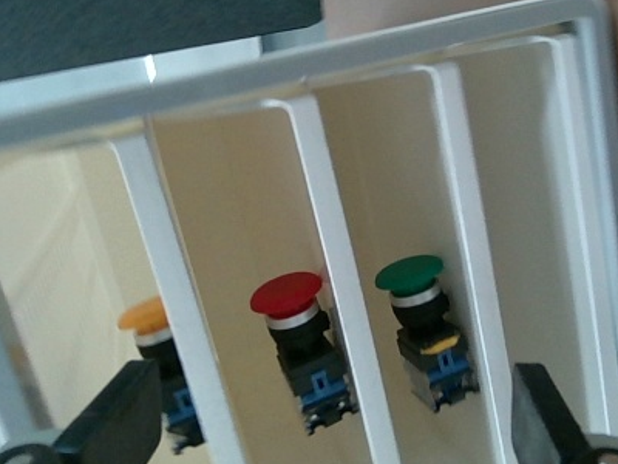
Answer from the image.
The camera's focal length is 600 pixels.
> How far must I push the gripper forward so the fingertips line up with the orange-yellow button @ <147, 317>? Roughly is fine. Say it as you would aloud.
Fourteen centimetres
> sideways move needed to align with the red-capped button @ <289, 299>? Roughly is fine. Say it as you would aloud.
Left: three centimetres
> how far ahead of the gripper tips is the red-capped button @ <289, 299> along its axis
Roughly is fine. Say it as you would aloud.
Fourteen centimetres
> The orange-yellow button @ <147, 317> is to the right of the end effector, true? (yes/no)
No
